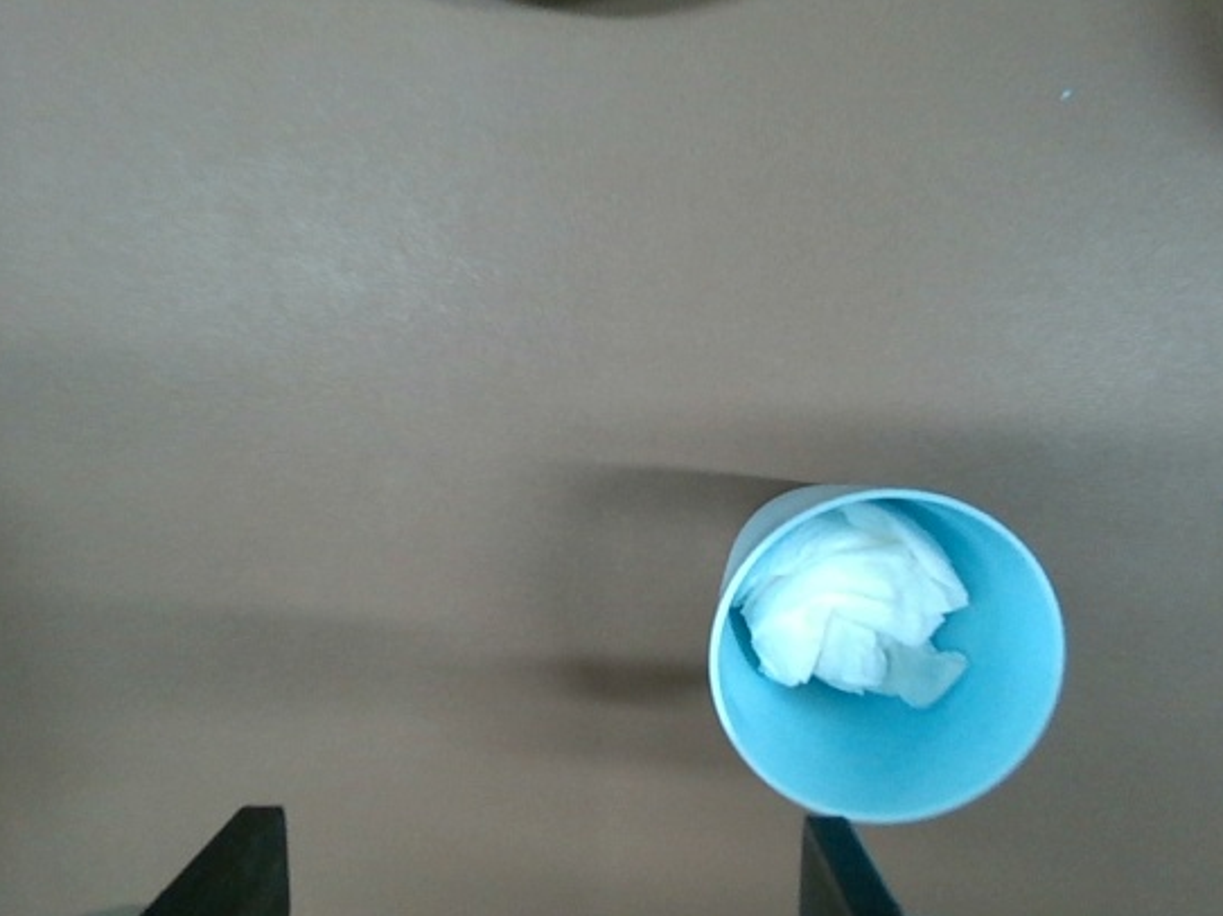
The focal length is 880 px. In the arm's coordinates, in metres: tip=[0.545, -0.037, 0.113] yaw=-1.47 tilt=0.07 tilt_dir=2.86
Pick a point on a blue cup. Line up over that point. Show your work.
Blue cup: at (856, 756)
Spot straight below the gripper: (578, 667)
Error right in the image ≈ 0.074 m
Error up in the image ≈ -0.005 m
Image right, in the arm's axes = (cos(yaw), sin(yaw)) = (cos(-1.47), sin(-1.47)) = (0.101, -0.995)
Image up, in the arm's axes = (-sin(yaw), cos(yaw)) = (0.995, 0.101)
Move = error right × image right + error up × image up = 0.074 × (0.101, -0.995) + (-0.005) × (0.995, 0.101) = (0.002, -0.074) m
Target = tip + move = (0.545, -0.037) + (0.002, -0.074) = (0.547, -0.111) m
Distance to move = √(0.002² + (-0.074)²) = 0.074 m
Lined up before the move (within 0.02 m)? 0.074 ≥ 0.02, so no
